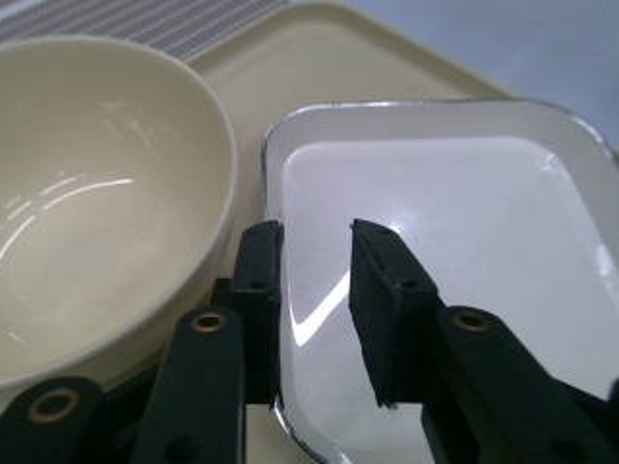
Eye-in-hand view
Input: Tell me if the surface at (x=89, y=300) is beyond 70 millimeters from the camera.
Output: Yep
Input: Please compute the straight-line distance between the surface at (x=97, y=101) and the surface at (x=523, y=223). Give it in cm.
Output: 18.6 centimeters
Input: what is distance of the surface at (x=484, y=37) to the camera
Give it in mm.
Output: 269 millimeters
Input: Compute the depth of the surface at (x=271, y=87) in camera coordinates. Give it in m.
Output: 0.228 meters
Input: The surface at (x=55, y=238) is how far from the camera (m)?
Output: 0.169 meters
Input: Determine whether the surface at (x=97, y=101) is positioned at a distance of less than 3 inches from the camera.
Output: Nope
